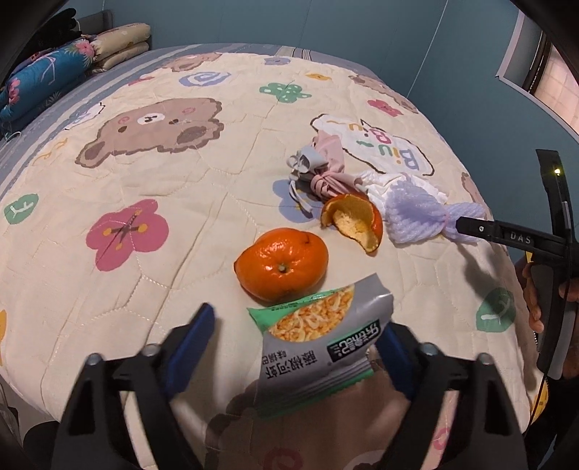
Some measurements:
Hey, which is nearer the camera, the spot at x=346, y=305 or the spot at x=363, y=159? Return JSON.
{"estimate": "spot at x=346, y=305"}
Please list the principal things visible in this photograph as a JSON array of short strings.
["bed", "quilted bed cover", "tangerine", "orange peel", "snack packet", "crumpled pink item", "fluffy lilac item", "folded fabrics", "black gripper fingers", "hand", "black handheld device"]
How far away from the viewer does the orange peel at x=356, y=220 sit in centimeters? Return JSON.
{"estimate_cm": 19.2}
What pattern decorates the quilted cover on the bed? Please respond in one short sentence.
The cream cover is decorated with cartoon animal faces and colourful flowers.
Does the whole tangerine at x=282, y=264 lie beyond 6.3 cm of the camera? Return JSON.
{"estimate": true}
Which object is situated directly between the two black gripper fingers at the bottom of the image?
The green and grey snack packet
